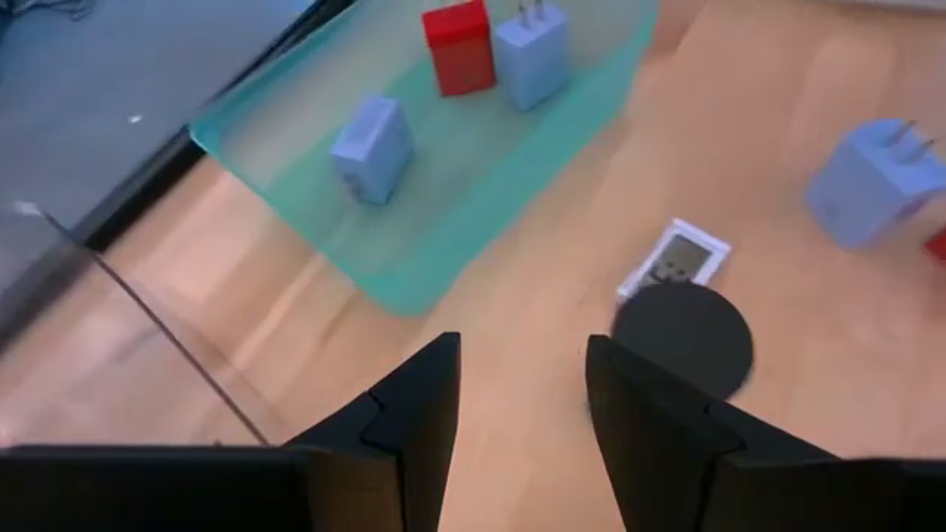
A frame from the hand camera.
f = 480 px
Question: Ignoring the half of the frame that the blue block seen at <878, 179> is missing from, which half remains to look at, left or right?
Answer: Right

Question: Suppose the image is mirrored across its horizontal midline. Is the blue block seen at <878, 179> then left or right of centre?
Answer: Right

